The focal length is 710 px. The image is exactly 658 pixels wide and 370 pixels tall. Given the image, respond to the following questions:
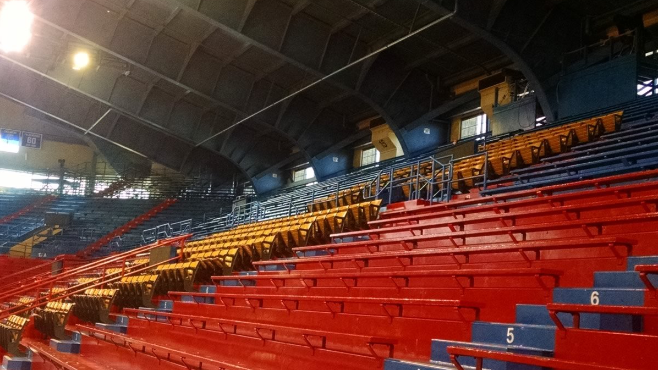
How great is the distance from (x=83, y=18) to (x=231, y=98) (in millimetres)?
4085

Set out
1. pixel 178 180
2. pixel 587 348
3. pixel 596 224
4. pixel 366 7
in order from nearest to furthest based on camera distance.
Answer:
1. pixel 587 348
2. pixel 596 224
3. pixel 366 7
4. pixel 178 180

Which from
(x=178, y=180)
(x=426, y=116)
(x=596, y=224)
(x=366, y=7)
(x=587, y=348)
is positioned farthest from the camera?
(x=178, y=180)

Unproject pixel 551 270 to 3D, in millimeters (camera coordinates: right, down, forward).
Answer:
(1482, 576, 4815)

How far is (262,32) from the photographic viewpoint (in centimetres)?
1461

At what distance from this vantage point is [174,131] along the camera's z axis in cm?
2048

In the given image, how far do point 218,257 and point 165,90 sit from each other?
1000 centimetres

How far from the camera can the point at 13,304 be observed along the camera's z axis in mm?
14002

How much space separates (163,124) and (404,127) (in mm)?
7426

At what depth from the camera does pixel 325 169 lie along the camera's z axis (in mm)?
20260

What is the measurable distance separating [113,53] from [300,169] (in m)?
7.64

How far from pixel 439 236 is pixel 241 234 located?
6.30 meters

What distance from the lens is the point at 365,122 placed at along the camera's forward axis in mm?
19752

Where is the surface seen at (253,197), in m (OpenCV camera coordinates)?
(-2.42, 0.39, 22.42)

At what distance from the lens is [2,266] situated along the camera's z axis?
832 inches

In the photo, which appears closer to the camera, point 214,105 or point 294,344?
point 294,344

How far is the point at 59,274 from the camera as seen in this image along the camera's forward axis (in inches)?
556

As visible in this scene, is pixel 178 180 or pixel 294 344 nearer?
pixel 294 344

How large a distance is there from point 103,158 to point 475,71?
1738 centimetres

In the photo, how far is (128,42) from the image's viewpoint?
16715 mm

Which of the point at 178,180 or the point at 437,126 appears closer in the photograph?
the point at 437,126

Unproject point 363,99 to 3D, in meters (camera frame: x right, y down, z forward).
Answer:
(0.81, -2.01, 16.77)

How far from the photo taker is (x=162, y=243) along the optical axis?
48.0ft
